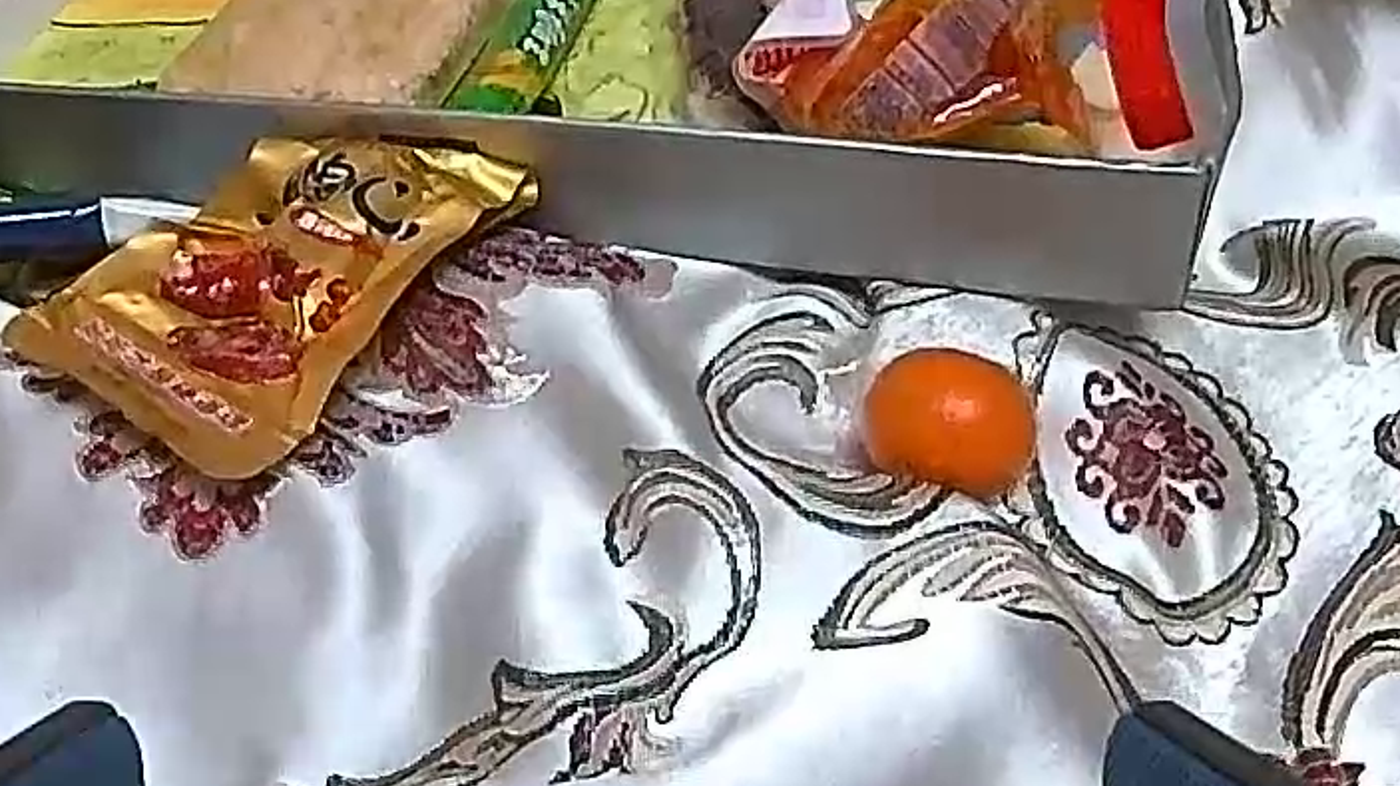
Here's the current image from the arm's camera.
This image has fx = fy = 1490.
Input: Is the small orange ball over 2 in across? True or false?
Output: False.
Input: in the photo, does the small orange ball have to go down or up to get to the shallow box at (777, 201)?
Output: Up.
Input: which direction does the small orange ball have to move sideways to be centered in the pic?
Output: Left.
